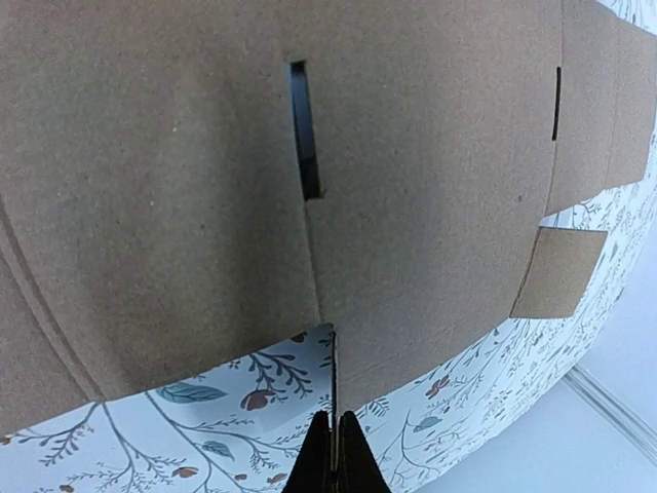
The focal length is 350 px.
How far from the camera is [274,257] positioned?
0.083 metres

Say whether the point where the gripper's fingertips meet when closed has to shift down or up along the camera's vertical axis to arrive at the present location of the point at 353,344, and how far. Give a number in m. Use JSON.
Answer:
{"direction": "up", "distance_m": 0.019}

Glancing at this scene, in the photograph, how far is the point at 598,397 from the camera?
460 millimetres

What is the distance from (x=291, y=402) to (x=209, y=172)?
0.096m

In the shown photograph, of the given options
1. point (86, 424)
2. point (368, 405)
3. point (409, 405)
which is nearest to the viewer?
point (86, 424)

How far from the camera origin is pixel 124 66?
51 mm

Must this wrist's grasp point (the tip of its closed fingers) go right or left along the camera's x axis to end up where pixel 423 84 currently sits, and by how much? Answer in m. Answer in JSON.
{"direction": "right", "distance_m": 0.022}

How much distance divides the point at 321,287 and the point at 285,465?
4.7 centimetres

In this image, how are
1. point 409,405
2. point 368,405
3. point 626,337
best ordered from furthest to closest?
point 626,337
point 409,405
point 368,405

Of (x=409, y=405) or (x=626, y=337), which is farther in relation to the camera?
(x=626, y=337)

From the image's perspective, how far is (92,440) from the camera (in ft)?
0.295

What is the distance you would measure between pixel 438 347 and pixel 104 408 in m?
0.136

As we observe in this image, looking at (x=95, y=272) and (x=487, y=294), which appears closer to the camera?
(x=95, y=272)

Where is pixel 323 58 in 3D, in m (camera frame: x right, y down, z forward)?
(-0.001, -0.038, 0.065)

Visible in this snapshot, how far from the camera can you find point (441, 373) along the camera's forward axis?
7.01 inches

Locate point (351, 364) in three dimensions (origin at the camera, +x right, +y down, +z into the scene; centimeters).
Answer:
(0.8, 4.2, 12.0)

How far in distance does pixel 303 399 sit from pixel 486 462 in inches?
17.71

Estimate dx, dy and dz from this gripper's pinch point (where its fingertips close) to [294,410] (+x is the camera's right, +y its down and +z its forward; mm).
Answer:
(-16, 14, 37)

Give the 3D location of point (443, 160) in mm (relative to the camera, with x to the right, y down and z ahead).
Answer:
(32, -24, 94)

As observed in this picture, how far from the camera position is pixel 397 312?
0.119 meters

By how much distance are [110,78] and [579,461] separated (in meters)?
0.667

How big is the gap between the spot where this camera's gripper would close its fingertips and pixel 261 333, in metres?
0.035

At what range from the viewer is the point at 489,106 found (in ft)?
0.302

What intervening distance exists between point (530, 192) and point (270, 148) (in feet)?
0.350

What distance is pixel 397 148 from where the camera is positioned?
8.4cm

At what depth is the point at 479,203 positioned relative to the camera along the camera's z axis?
4.39 inches

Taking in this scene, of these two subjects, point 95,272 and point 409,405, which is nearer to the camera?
point 95,272
